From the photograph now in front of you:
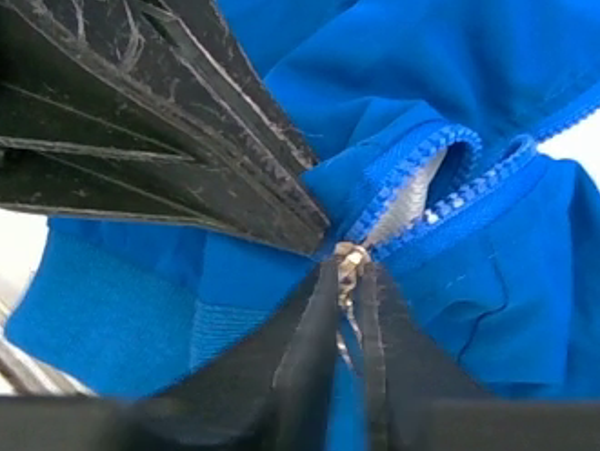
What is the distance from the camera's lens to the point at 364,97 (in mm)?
220

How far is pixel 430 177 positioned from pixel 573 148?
4.53 inches

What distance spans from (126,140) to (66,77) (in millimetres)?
17

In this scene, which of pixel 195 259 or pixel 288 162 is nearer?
pixel 288 162

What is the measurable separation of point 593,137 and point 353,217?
138 mm

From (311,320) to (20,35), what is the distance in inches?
3.16

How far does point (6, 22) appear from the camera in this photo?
13.7 cm

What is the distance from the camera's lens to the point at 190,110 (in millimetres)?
141

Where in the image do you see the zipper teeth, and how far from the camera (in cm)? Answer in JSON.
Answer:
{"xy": [470, 190], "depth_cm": 16.8}

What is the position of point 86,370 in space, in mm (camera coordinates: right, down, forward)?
(-73, 50, 257)

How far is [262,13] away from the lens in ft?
0.821

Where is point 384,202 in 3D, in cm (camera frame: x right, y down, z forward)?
(1.9, -0.5, 15.9)

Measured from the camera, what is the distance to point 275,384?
8.6 centimetres

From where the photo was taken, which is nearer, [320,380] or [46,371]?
[320,380]

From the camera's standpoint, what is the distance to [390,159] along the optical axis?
16.0 cm

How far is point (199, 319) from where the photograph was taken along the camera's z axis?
7.62 inches

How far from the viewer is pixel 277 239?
0.172 metres

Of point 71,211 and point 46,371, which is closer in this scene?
point 71,211
